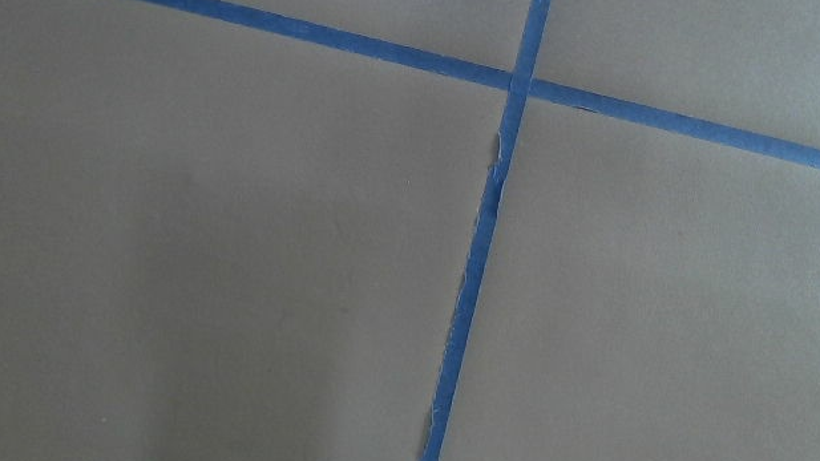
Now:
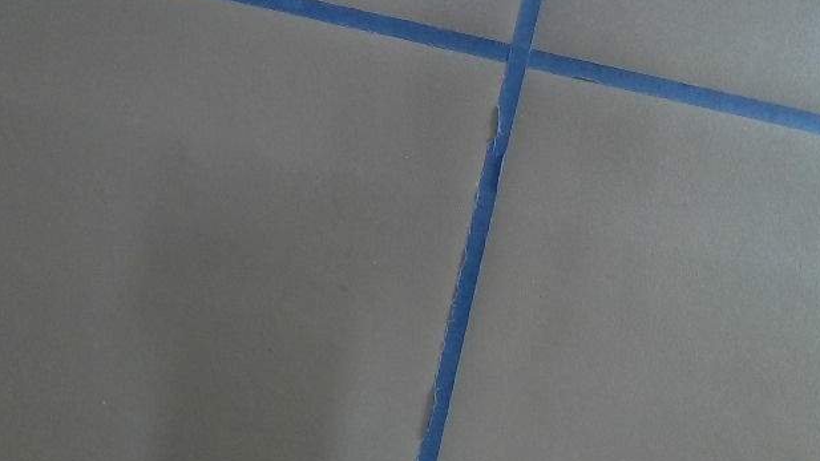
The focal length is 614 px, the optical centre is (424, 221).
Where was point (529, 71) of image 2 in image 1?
[530, 99]
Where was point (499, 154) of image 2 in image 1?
[499, 181]
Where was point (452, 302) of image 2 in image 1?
[451, 325]
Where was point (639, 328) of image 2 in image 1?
[634, 354]
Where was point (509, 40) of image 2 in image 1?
[511, 69]
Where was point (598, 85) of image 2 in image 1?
[597, 115]
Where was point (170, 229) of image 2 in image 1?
[173, 248]
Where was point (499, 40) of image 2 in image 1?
[501, 69]
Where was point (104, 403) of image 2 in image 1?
[103, 420]
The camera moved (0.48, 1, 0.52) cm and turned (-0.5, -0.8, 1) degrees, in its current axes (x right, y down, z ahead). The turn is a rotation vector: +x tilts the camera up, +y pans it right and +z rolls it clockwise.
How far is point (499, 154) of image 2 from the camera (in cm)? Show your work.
In image 1: (499, 181)
Lens distortion: small
Corrected for the turn = (499, 181) rotated by (0.5, 0.8, -1) degrees = (507, 174)
Shift in y = 174 - 154 = 20 px
Pixels from centre = 174 - 221 = -47 px
Depth = (focal length * move down - pixels from centre * move ahead) / shift = (614 * 1 - (-47) * 0.52) / 20 = (614 - (-24.44)) / 20 = 638.44 / 20 = 31.9 cm
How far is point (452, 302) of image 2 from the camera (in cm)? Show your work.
In image 1: (451, 325)
Lens distortion: small
Corrected for the turn = (451, 325) rotated by (0.5, 0.8, -1) degrees = (461, 319)
Shift in y = 319 - 302 = 17 px
Pixels from centre = 319 - 221 = 98 px
Depth = (focal length * move down - pixels from centre * move ahead) / shift = (614 * 1 - 98 * 0.52) / 17 = (614 - 50.96) / 17 = 563.04 / 17 = 33.1 cm
